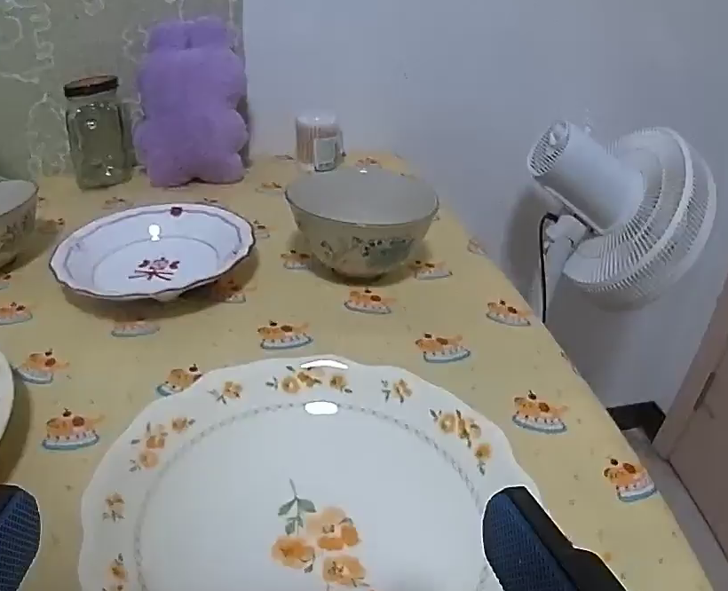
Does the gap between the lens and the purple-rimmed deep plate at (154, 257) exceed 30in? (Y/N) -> N
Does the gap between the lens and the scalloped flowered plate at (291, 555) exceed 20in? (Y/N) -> N
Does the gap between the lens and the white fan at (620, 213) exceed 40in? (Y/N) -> N
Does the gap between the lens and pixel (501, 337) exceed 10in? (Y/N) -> Y
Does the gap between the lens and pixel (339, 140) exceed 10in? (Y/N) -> Y
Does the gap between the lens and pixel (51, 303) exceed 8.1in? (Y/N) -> Y
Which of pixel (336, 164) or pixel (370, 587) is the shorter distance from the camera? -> Pixel (370, 587)
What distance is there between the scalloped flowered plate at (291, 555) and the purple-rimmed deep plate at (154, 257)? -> 12.8in
